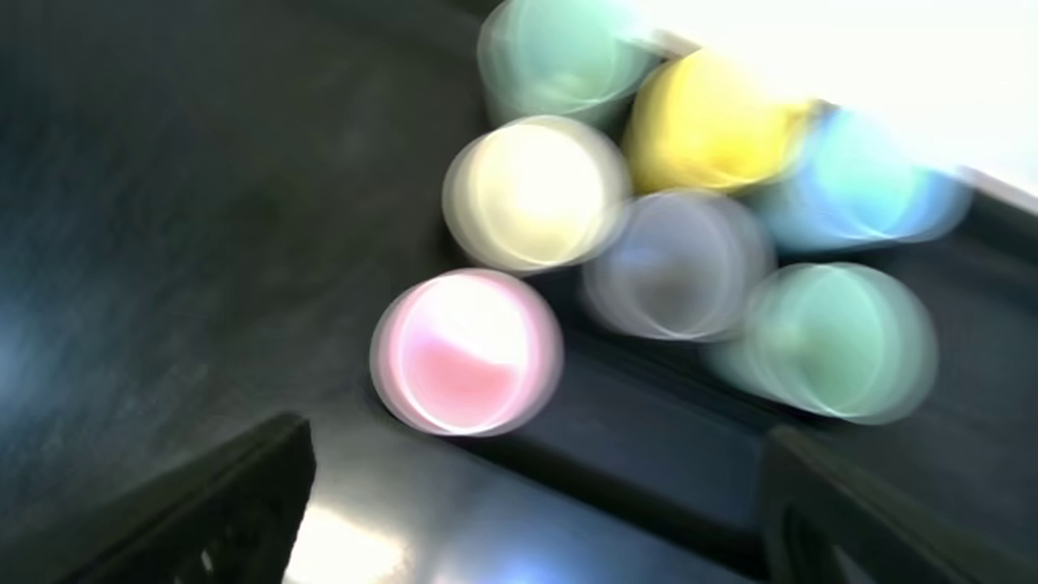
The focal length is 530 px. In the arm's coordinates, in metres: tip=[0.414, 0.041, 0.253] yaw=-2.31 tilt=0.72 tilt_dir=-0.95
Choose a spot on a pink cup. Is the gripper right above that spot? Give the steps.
Pink cup: pixel (466, 346)
Where the gripper would land: (461, 435)
Offset right in the picture ≈ -0.003 m
Offset up in the picture ≈ 0.043 m
Picture right, in the arm's axes = (cos(yaw), sin(yaw)) = (cos(-2.31), sin(-2.31)) = (-0.674, -0.739)
Picture up, in the arm's axes = (-sin(yaw), cos(yaw)) = (0.739, -0.674)
Move = offset right * picture right + offset up * picture up = -0.003 * (-0.674, -0.739) + 0.043 * (0.739, -0.674) = (0.034, -0.027) m
New position = tip + move = (0.414, 0.041) + (0.034, -0.027) = (0.448, 0.014) m
Distance to move = sqrt(0.034^2 + (-0.027)^2) = 0.043 m
Lined up (within 0.02 m)? 0.043 >= 0.02, so no
